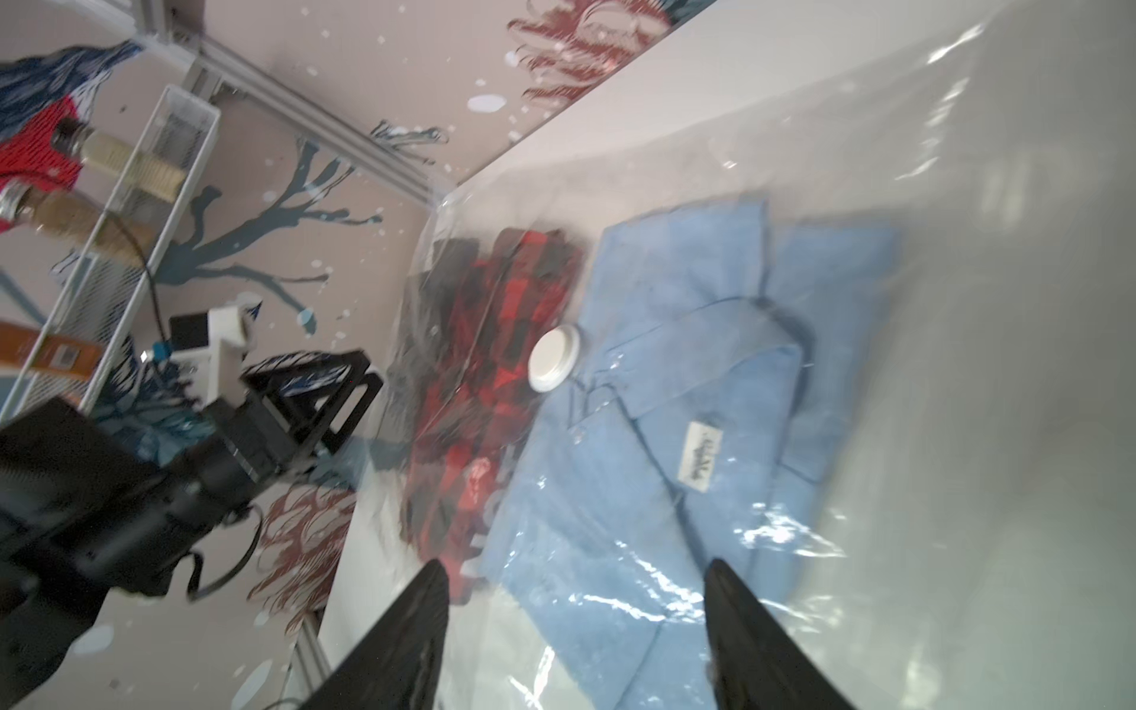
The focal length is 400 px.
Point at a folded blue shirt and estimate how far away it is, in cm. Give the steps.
Location: (708, 380)
Endpoints: (550, 392), (821, 499)
Apparent size = √((821 - 550)² + (499 - 392)²) = 291 px
Physical size ≈ 17.6 cm
Distance from the camera = focal length · physical size / apparent size = 400 · 17.6 / 291 = 24.2 cm
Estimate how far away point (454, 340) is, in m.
0.45
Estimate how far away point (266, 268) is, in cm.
62.8
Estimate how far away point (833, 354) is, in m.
0.20
